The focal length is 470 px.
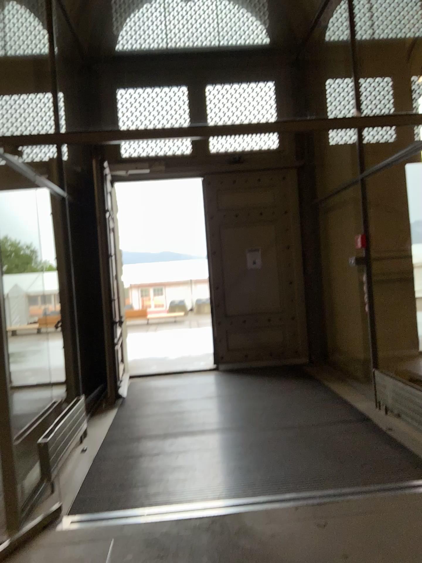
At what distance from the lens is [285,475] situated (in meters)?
3.28

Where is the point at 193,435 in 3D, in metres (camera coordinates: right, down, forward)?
(-0.17, 1.39, 4.23)

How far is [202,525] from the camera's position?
8.85ft

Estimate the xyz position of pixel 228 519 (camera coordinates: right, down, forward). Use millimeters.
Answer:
(97, 1389, 2742)

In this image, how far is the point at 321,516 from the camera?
8.82 feet

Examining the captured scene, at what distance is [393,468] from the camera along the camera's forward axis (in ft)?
10.7

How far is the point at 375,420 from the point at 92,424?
2.79 meters

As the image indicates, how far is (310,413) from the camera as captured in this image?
462cm

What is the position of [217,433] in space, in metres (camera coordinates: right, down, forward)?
(0.05, 1.38, 4.25)

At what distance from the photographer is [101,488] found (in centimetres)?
331

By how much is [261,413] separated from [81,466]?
1.82 m

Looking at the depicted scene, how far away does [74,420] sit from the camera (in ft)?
13.4

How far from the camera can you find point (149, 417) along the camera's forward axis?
4.85 m

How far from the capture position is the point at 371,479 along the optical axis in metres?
3.11
